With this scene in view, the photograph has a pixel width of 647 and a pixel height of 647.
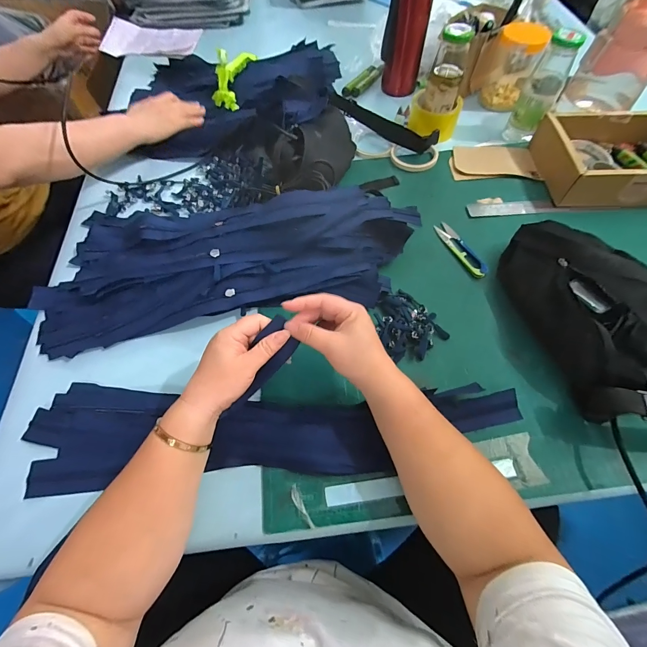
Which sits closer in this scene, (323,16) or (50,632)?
(50,632)

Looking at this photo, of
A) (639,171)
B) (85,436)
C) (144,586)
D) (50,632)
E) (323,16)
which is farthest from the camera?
(323,16)

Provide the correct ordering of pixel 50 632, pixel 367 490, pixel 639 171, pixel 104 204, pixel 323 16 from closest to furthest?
pixel 50 632
pixel 367 490
pixel 639 171
pixel 104 204
pixel 323 16

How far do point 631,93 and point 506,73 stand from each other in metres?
0.25

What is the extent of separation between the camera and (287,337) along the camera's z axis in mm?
360

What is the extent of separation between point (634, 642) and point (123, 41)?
194.2 centimetres

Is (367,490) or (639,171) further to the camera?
(639,171)

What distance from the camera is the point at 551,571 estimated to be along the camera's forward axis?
256 millimetres

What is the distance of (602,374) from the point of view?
373 millimetres

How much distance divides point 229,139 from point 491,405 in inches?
25.34

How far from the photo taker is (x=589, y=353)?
380 mm

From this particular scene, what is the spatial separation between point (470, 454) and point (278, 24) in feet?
3.87

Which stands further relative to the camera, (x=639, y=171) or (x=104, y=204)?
(x=104, y=204)

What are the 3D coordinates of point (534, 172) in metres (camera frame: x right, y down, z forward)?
(0.387, -0.276, 0.596)

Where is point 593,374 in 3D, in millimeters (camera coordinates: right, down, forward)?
(315, 60, 380)

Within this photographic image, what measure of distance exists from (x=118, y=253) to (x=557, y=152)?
738 millimetres

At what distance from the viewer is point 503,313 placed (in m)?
0.46

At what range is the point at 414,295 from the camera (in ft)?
1.63

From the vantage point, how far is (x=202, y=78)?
2.344 ft

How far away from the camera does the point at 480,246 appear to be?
51.8 centimetres

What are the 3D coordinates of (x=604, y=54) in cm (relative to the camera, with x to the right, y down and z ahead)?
(46.9, -44.8, 54.2)

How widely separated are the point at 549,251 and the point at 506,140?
35.4 centimetres

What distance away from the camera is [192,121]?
2.062 feet
